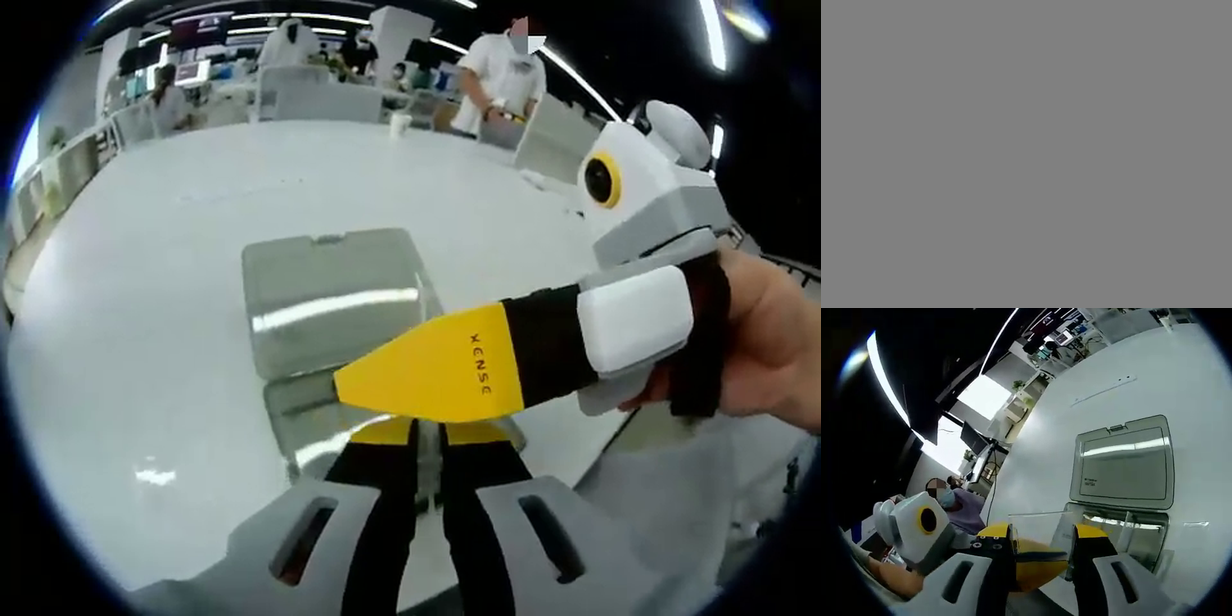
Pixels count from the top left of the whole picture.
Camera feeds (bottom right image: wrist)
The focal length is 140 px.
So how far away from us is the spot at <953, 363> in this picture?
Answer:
around 2348 millimeters
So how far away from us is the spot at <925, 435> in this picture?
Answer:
around 824 millimeters
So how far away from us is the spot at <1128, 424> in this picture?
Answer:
around 158 millimeters
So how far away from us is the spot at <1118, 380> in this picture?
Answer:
around 330 millimeters
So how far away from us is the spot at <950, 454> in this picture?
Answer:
around 3330 millimeters
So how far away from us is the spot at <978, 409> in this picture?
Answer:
around 4077 millimeters
